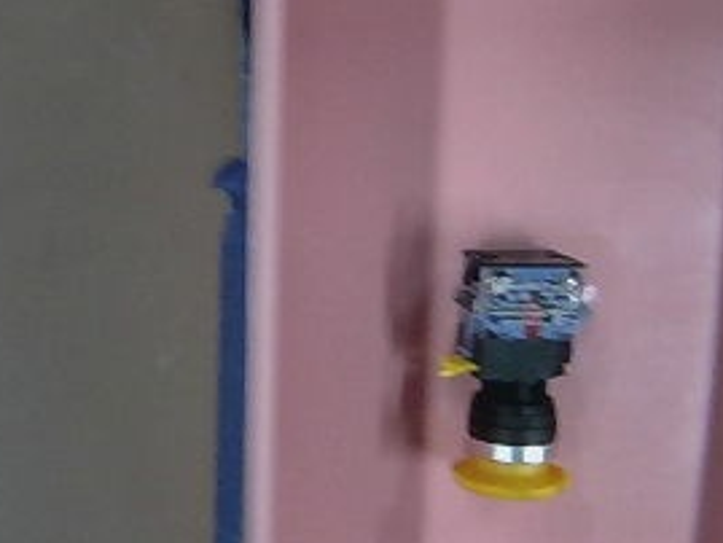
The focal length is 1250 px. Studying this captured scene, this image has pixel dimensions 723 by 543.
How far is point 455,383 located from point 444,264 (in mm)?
42

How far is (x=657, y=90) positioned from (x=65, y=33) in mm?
194

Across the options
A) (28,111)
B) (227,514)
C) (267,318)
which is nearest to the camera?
(267,318)

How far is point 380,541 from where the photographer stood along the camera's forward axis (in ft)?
1.450

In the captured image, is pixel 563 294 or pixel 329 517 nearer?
pixel 563 294

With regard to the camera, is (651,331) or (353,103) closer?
(353,103)

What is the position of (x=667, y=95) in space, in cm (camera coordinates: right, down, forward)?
(9.9, -5.8, 42.9)

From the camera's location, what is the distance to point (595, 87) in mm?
423

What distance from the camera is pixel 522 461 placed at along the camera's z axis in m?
0.414

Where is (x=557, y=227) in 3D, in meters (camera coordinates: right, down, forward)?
(0.065, -0.015, 0.432)

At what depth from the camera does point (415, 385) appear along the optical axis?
433 millimetres

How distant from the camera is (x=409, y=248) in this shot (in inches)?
16.61

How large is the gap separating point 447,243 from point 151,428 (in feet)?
0.385

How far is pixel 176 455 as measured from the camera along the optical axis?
16.63 inches

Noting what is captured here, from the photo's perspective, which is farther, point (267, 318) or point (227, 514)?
point (227, 514)

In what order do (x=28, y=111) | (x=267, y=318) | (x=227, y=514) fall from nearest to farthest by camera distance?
(x=267, y=318) < (x=28, y=111) < (x=227, y=514)

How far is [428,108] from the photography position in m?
0.413

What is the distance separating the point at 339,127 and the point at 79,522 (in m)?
0.161

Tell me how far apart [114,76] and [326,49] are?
2.69 inches

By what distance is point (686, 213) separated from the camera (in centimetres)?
44.0

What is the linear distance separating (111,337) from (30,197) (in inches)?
2.12

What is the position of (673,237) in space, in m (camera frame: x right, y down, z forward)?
(0.104, -0.011, 0.441)

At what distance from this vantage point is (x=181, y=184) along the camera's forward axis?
40.4 cm
